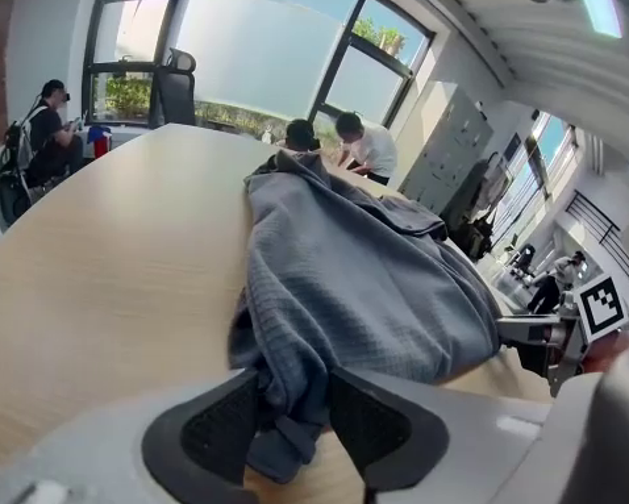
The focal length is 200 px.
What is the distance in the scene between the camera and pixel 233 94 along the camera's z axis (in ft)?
5.540

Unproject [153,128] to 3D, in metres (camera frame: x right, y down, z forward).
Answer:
(-1.634, -1.367, 1.538)

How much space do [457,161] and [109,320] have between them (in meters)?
2.739

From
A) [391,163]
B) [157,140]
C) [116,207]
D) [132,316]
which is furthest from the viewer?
[391,163]

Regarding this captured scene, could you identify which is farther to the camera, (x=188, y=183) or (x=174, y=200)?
(x=188, y=183)

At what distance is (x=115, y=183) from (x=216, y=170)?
16.6cm

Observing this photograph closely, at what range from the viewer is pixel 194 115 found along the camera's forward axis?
128.0cm

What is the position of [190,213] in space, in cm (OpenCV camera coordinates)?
(-13.7, -4.6, 19.6)

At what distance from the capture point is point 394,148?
4.906ft

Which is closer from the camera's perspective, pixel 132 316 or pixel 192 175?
pixel 132 316

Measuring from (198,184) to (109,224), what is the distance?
0.137 m

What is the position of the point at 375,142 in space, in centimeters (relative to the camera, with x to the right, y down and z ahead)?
(46.7, -81.9, 140.5)

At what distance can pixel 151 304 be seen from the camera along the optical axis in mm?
106

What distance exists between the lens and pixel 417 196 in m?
2.134

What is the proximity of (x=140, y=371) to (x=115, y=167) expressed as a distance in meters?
0.316

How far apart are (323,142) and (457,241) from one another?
2.455m

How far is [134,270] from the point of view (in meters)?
0.118

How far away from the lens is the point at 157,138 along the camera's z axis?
0.352 m

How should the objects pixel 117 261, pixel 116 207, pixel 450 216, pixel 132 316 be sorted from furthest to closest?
pixel 450 216
pixel 116 207
pixel 117 261
pixel 132 316

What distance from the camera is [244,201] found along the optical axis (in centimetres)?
26.0

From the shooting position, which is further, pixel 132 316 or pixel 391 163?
pixel 391 163

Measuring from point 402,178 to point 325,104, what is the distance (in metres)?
1.142

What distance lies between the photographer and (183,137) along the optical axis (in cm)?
41.3
